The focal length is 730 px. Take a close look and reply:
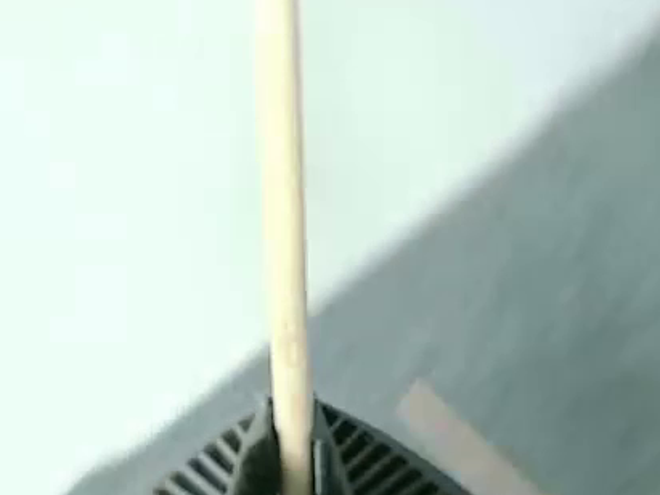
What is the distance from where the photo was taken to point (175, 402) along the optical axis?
1.416 ft

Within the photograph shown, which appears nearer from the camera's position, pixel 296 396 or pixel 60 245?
pixel 296 396

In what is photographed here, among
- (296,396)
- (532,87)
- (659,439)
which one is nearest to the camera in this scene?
(296,396)

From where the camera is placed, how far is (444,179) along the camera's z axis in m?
0.472

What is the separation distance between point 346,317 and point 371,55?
0.161 metres

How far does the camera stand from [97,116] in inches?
17.52

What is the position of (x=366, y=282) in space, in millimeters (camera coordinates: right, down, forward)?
(22, 21, 441)

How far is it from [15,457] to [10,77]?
0.730 feet

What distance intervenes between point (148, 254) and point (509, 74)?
26.4 centimetres

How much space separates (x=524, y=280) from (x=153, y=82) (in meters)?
0.248

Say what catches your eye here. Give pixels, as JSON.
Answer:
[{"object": "wooden chopstick", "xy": [273, 147]}]

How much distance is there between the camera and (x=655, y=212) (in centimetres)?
42.3

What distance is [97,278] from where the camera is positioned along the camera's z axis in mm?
476

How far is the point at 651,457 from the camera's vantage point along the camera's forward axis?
35.3 cm

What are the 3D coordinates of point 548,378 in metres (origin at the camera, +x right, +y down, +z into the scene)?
(0.116, 0.070, 0.385)

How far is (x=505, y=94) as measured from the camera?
1.593 ft

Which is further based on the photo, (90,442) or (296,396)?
(90,442)

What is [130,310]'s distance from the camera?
0.475 meters
